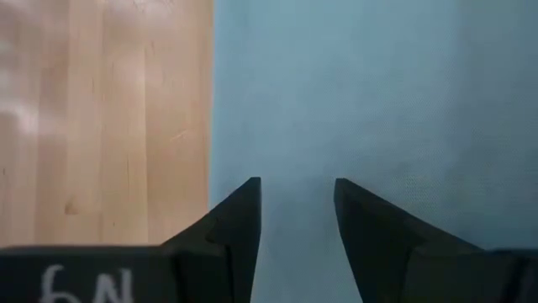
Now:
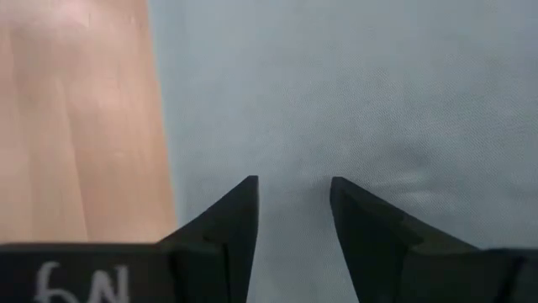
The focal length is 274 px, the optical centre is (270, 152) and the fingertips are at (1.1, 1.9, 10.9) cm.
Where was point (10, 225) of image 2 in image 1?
[78, 199]
